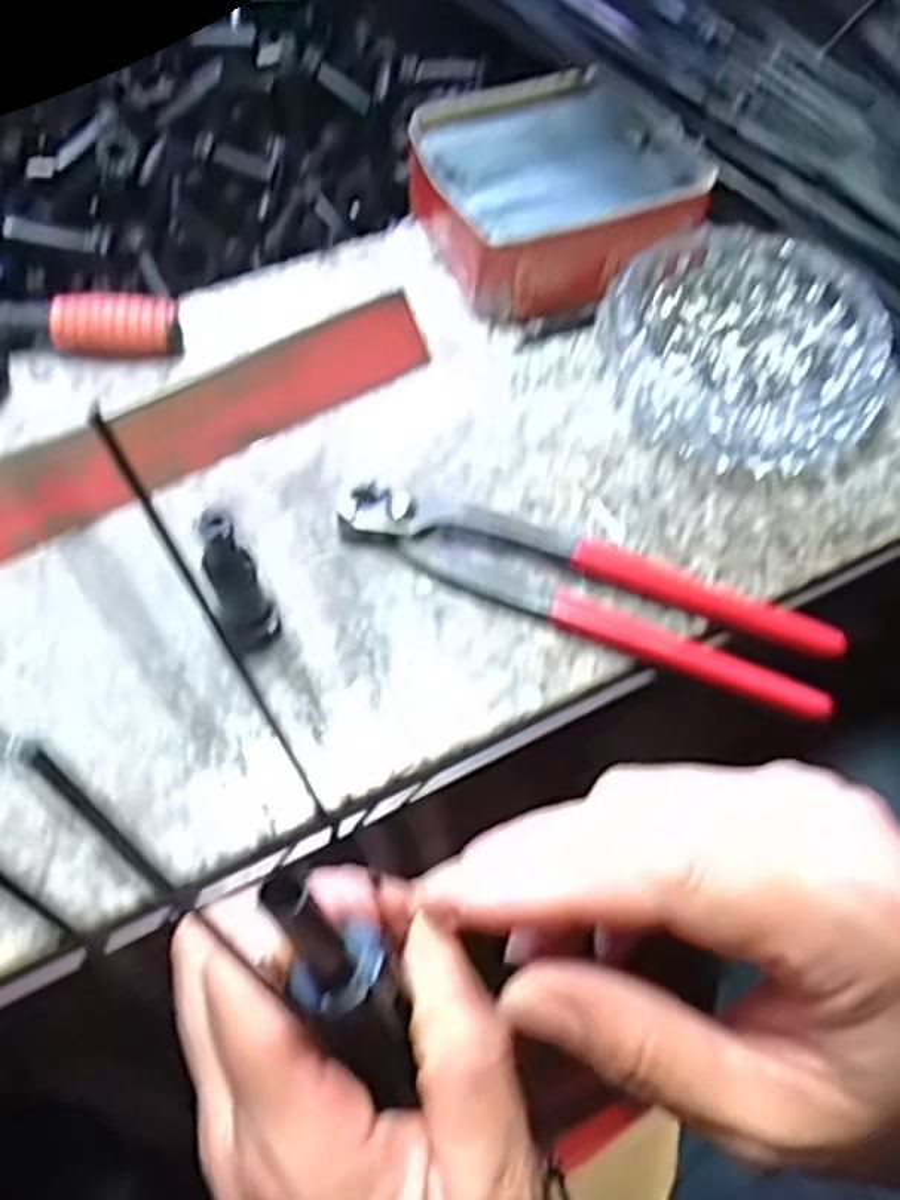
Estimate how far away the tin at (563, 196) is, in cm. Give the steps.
Opposite edges: (409, 180), (716, 180)
Actual span parallel to the image plane ≈ 14.6 cm
Span in the image = 716 - 409 = 307 px
Focal length ≈ 950 px
Depth = focal length · actual span / span in the image = 950 · 14.6 / 307 = 45.2 cm
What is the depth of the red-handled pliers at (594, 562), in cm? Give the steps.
Opposite edges: (337, 514), (833, 701)
Actual span parallel to the image plane ≈ 20.6 cm
Span in the image = √((833 - 337)² + (701 - 514)²) = 530 px
Depth = focal length · actual span / span in the image = 950 · 20.6 / 530 = 36.9 cm
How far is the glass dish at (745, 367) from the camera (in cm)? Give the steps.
Opposite edges: (597, 343), (894, 343)
Actual span parallel to the image plane ≈ 13.0 cm
Span in the image = 894 - 597 = 297 px
Depth = focal length · actual span / span in the image = 950 · 13.0 / 297 = 41.6 cm
